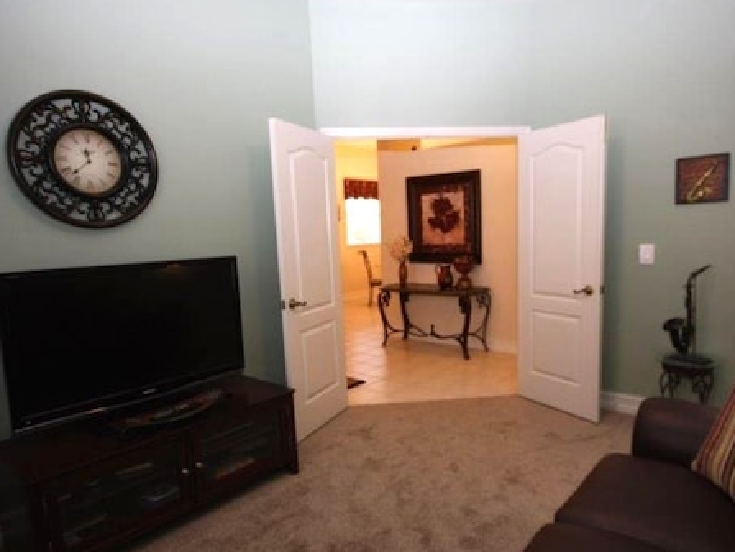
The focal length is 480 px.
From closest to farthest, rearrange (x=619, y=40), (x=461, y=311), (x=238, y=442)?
(x=238, y=442) < (x=619, y=40) < (x=461, y=311)

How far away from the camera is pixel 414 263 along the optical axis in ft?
18.1

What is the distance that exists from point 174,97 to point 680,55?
3.00m

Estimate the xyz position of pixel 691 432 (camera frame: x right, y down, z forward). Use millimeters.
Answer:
(1207, 583, 1691)

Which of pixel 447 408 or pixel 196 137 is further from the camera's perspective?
pixel 447 408

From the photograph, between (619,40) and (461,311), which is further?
(461,311)

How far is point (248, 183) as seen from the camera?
318cm

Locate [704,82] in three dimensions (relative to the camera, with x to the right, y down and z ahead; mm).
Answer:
(2028, -1157, 2773)

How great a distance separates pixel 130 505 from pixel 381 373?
2.58 meters

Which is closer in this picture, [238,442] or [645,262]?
[238,442]

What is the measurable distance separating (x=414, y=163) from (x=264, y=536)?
416cm

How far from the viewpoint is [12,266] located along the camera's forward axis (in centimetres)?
226

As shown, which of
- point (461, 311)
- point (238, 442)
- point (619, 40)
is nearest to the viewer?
point (238, 442)

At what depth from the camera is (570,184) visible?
3079mm

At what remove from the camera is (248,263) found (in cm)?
321

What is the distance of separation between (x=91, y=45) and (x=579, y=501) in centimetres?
291

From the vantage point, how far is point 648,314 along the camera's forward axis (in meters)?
3.13

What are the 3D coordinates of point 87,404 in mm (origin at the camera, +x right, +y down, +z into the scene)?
(-1182, 551, 2138)

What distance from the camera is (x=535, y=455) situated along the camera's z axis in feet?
8.84

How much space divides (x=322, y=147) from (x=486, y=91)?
50.1 inches

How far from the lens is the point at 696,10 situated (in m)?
2.77

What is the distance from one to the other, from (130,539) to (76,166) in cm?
169

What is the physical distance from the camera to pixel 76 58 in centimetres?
243
